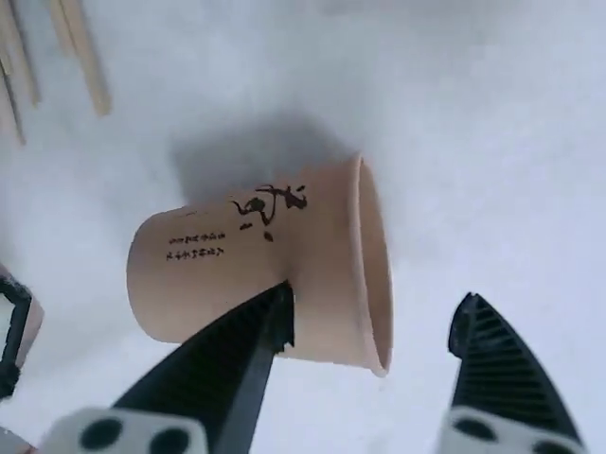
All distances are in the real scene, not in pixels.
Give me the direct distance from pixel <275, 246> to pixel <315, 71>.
around 2.9 inches

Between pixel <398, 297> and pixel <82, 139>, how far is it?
around 6.3 inches

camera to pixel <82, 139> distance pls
around 7.4 inches

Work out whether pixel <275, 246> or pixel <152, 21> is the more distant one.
pixel <152, 21>

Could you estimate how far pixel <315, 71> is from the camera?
around 6.5 inches

